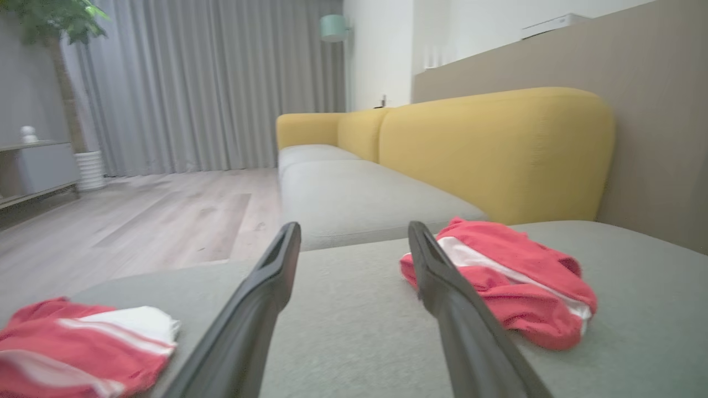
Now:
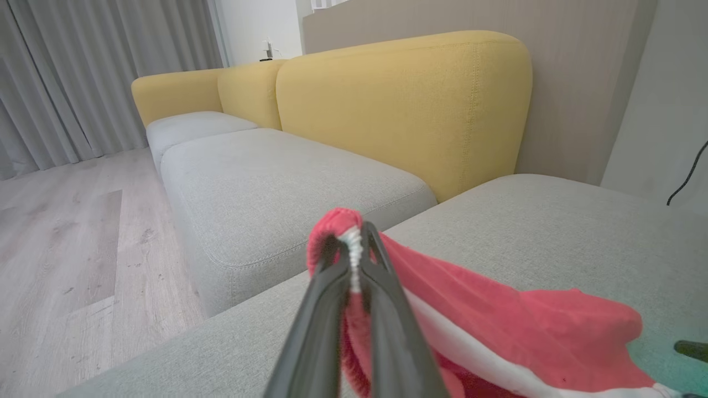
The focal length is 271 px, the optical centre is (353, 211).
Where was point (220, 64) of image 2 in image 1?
[343, 108]
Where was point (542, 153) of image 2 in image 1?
[626, 208]
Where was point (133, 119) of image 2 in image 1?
[271, 145]
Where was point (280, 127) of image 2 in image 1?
[377, 160]
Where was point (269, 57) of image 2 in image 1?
[381, 105]
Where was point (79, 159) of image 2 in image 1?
[229, 168]
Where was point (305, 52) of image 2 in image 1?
[412, 102]
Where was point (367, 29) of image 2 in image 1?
[466, 85]
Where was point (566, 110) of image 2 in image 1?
[653, 166]
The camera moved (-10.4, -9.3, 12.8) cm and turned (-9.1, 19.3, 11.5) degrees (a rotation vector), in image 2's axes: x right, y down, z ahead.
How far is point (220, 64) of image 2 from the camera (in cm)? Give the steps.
In image 1: (343, 108)
Lens distortion: small
Corrected for the turn = (343, 108) rotated by (9.1, -19.3, -11.5) degrees = (212, 58)
Shift in x = 212 − 220 = -8 px, too small to triangulate
Estimated depth ≈ 299.8 cm
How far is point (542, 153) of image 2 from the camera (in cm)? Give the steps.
In image 1: (626, 208)
Lens distortion: too large to triangulate
Estimated depth ≈ 80.1 cm
